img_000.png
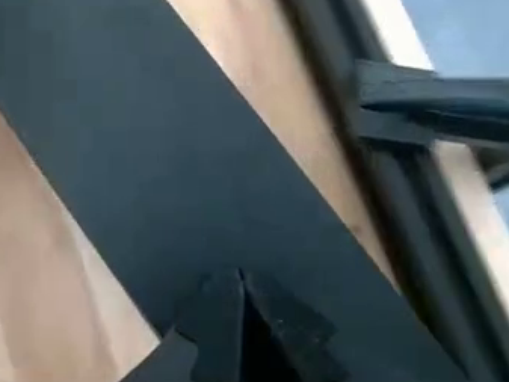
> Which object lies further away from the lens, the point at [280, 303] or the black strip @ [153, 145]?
the black strip @ [153, 145]
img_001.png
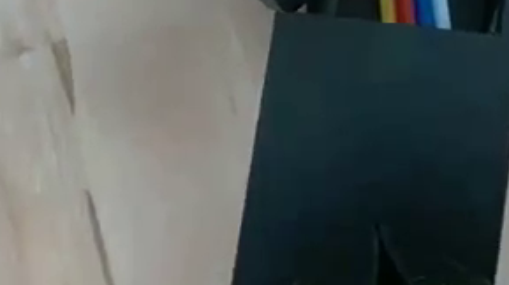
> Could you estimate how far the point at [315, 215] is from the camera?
0.11 m
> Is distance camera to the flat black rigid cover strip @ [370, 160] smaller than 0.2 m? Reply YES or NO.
YES
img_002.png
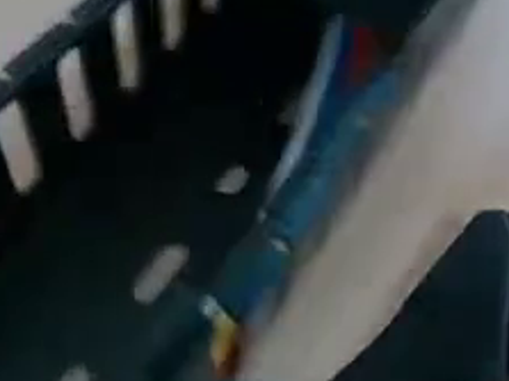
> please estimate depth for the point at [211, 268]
0.14 m
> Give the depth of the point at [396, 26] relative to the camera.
0.12 m
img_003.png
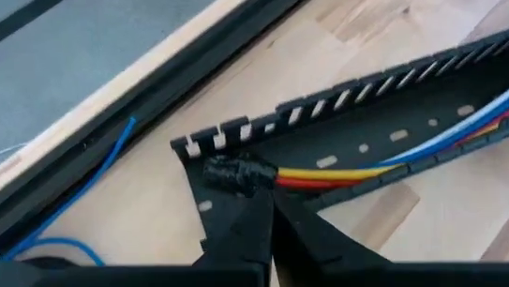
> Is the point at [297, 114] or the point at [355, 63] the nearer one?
the point at [297, 114]
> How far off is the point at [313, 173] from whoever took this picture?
0.15 m
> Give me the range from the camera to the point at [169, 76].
0.17 m
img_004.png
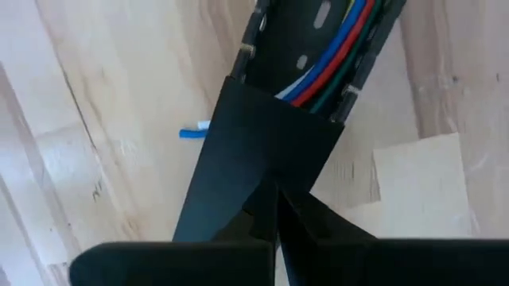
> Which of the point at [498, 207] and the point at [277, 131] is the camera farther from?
the point at [498, 207]
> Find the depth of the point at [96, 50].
0.17 m
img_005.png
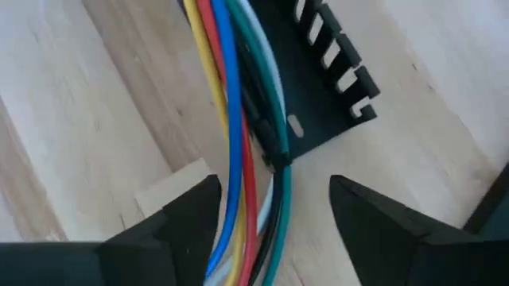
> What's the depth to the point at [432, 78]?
0.14 m
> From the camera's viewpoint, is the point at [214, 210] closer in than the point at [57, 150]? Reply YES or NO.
YES
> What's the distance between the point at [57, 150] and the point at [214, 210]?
0.12 m
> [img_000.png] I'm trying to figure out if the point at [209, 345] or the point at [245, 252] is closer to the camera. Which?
the point at [209, 345]
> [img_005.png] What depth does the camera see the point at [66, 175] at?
0.15 m
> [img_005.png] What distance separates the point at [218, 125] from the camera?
0.15 m
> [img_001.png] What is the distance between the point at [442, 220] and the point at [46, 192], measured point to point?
0.12 m
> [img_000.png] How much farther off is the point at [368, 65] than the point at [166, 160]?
0.05 m
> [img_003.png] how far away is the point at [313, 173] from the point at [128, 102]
0.10 m
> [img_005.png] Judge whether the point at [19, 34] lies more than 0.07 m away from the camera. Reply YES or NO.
YES
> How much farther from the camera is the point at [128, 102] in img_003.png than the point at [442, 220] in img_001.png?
0.06 m
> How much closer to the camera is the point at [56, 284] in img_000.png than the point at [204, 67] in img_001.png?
0.03 m
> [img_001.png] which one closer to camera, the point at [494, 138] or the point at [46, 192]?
the point at [494, 138]
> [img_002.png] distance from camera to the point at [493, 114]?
0.18 m
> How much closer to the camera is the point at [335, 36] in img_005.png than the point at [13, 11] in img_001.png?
0.07 m
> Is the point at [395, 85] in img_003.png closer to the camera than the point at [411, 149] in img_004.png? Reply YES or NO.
NO
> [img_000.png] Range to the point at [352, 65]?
0.16 m
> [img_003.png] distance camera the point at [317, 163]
0.17 m
